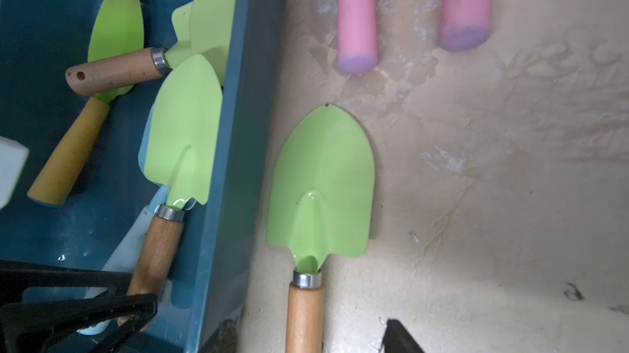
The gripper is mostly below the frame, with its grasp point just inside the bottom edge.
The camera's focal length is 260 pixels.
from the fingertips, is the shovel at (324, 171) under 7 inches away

Yes.

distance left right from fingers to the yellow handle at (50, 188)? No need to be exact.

Left 9 inches.

